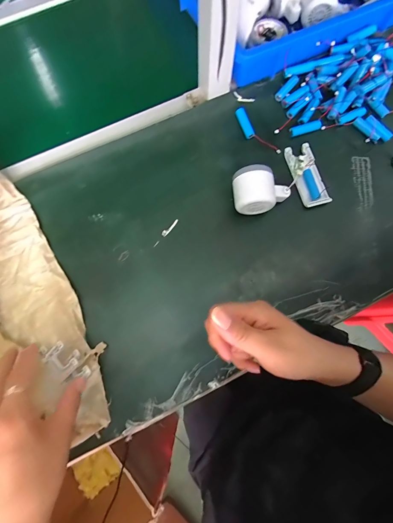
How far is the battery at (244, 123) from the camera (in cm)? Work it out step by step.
Opposite edges: (238, 108), (251, 138)
Actual size ≈ 5.3 cm
Size in the image = √((251 - 238)² + (138 - 108)²) = 33 px
Focal length ≈ 280 px
Depth = focal length × actual size / size in the image = 280 × 5.3 / 33 = 45.0 cm
